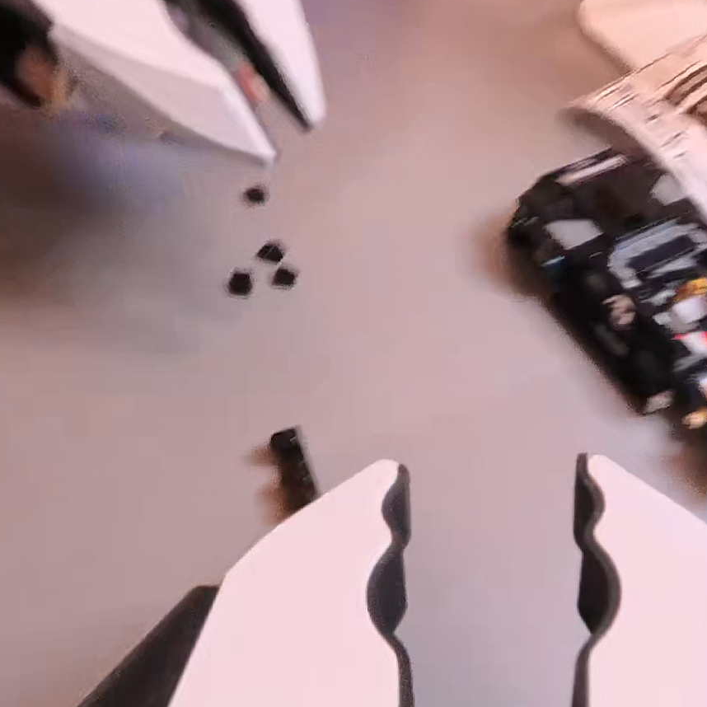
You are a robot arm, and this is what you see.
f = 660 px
I want to know how far the spot at <683, 356> is from the camera. Give it in cm. Use a full sentence.
The estimated depth of the spot at <683, 356> from the camera is 22.4cm.
Which object lies further away from the lens, the spot at <191, 536> or the spot at <246, 181>? Use a full sentence.
Between the spot at <191, 536> and the spot at <246, 181>, the object deeper in the scene is the spot at <246, 181>.
How far into the scene is the spot at <40, 622>, counting from the camera? Give it in cm. Use a full sentence.
In camera coordinates, the spot at <40, 622> has a depth of 21.4cm.
What's the depth of the spot at <541, 6> in this frame? Give it in cm. Use a full sentence.
The distance from the camera to the spot at <541, 6> is 41.8cm.
is the spot at <550, 188> nearer to camera compared to the spot at <20, 633>
Write 1 for yes and 0 for no.
0
Calculate the distance from the spot at <191, 536> to the spot at <20, 633>. Give it in cm. Use a full sentence.
The distance of the spot at <191, 536> from the spot at <20, 633> is about 5.5cm.
